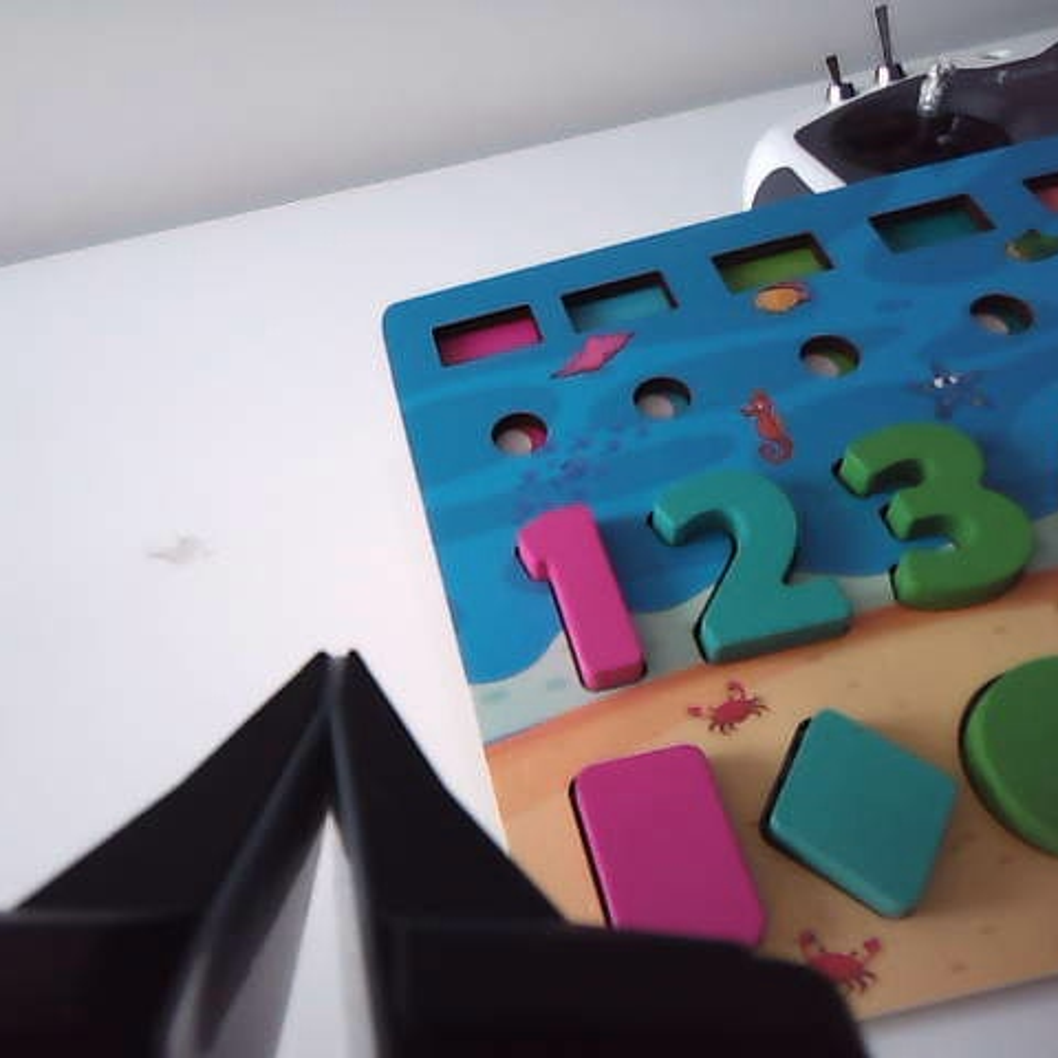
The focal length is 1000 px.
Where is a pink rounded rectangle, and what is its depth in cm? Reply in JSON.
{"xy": [668, 843], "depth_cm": 16.6}
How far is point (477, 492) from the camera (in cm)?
21.9
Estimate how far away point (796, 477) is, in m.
0.207
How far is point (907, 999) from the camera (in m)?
0.153
